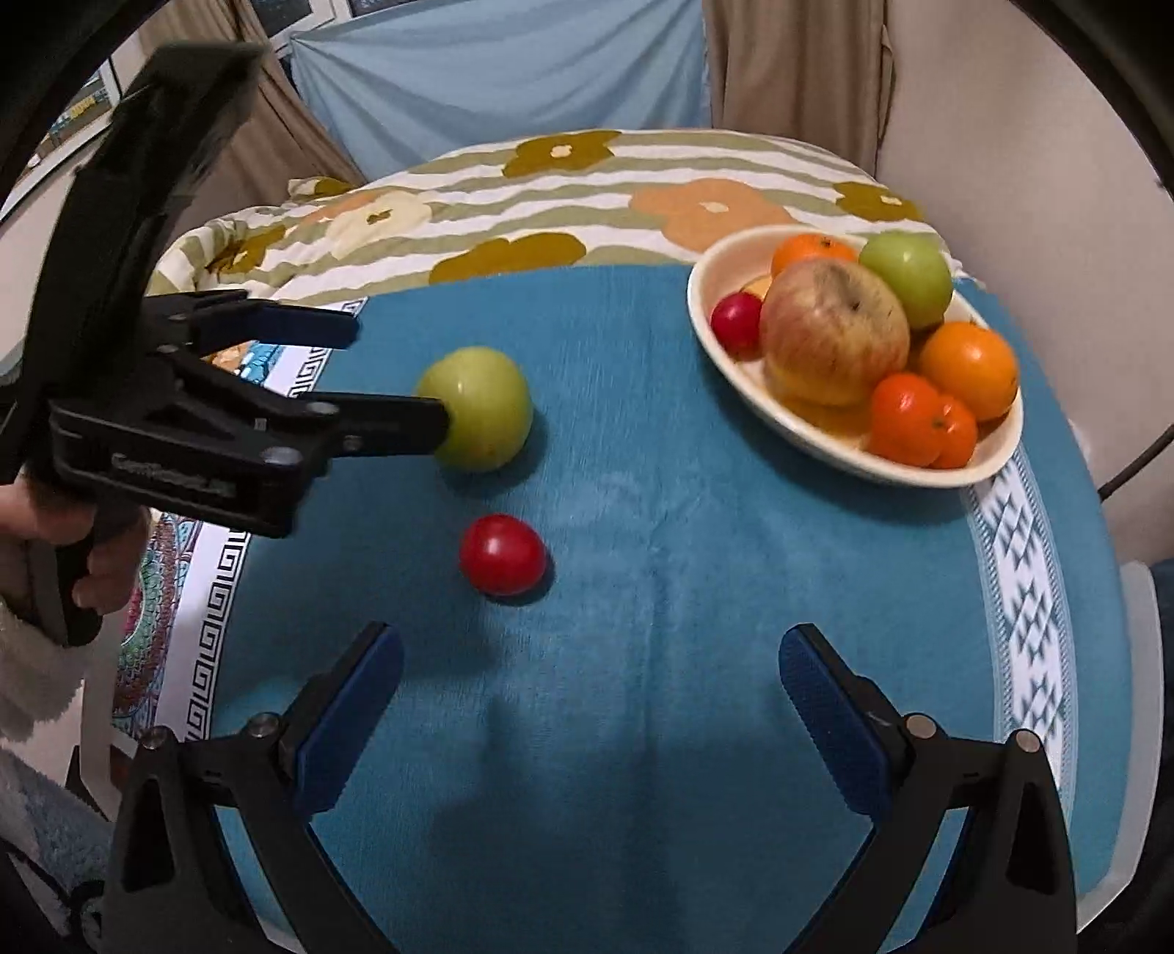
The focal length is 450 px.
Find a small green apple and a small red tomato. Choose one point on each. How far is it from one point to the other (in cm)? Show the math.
Small green apple: at (910, 263), depth ≈ 15.0 cm
Small red tomato: at (503, 555), depth ≈ 16.4 cm
Offset in the image plane ≈ 22.8 cm
Depth offset = 16.4 - 15.0 = 1.4 cm
Total distance = √(offset in the image plane² + depth offset²) = √(22.8² + 1.4²) = 22.8 cm
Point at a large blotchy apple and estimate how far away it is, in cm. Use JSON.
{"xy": [833, 323], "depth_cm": 14.9}
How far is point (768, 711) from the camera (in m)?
0.145
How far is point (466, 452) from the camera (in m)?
0.182
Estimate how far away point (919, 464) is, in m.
0.145
